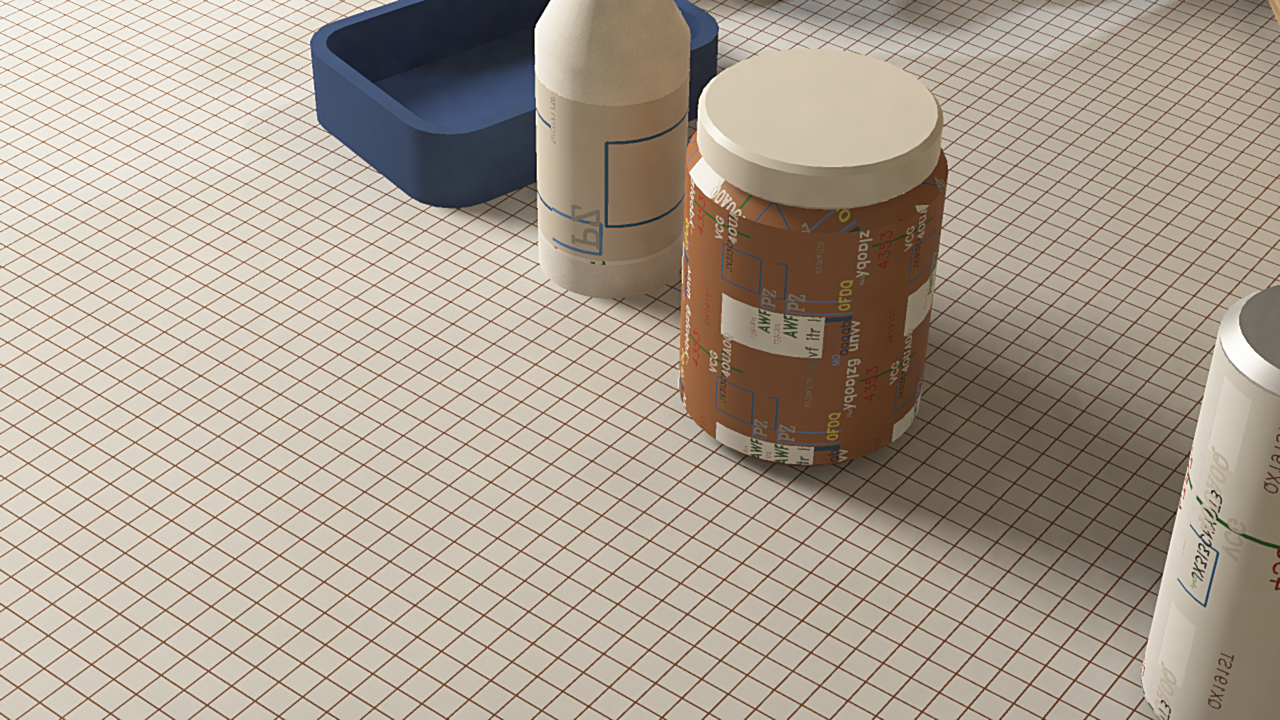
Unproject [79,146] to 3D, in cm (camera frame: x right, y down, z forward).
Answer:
(-22.7, -8.6, 84.2)

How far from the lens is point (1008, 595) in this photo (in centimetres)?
64.2

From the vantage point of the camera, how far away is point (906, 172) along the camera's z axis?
24.66 inches

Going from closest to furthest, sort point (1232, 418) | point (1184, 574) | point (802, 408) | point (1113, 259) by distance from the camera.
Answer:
point (1232, 418) → point (1184, 574) → point (802, 408) → point (1113, 259)

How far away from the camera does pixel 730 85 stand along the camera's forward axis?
65.5 centimetres

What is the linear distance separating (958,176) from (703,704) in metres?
0.308

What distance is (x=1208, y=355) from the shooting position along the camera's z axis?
0.741 m

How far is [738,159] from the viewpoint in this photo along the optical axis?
62.6 centimetres

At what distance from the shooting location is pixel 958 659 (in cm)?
61.9

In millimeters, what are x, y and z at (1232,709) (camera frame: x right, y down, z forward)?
(163, 96, 573)

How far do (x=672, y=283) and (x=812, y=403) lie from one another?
0.122 m

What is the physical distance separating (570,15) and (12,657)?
0.909ft

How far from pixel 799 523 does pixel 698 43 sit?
0.258 metres

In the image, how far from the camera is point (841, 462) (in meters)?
0.688

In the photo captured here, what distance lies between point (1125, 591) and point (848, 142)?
0.163 m

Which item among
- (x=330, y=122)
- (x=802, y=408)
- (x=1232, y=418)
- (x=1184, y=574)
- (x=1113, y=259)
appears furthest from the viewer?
(x=330, y=122)

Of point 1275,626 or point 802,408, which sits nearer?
point 1275,626

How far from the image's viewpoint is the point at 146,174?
0.826 meters

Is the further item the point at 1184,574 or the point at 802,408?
the point at 802,408

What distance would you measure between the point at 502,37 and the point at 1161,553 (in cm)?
39.6

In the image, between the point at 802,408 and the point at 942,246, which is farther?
the point at 942,246

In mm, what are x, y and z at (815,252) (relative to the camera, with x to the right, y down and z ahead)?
(53, -33, 630)

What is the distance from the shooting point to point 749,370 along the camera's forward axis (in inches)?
26.13
